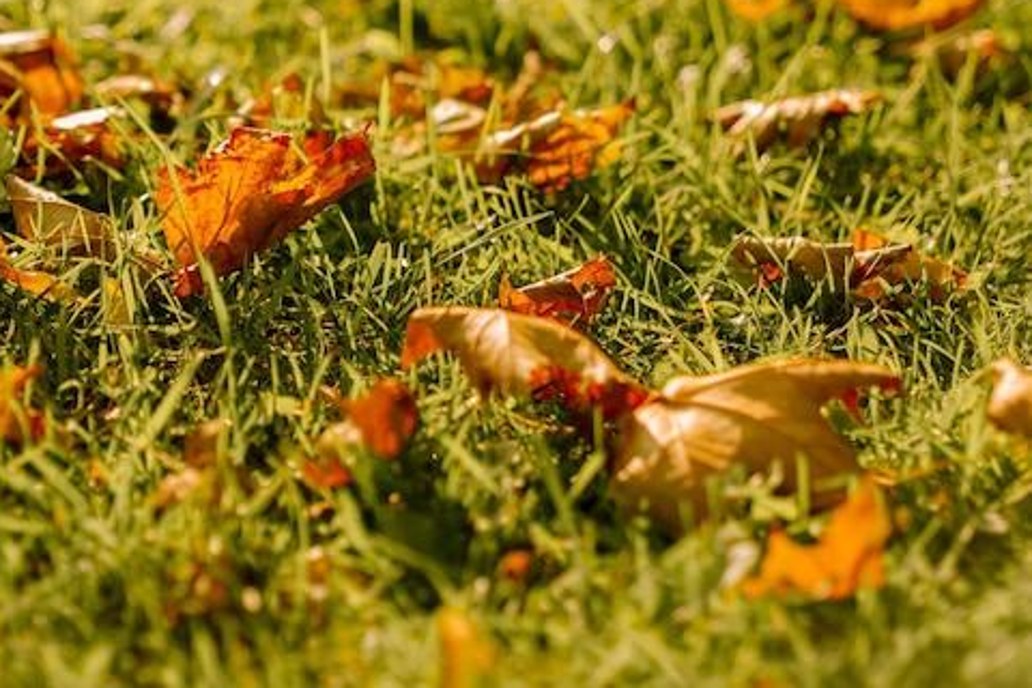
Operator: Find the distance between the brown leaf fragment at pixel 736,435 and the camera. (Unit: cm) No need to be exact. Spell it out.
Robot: sixty-two centimetres
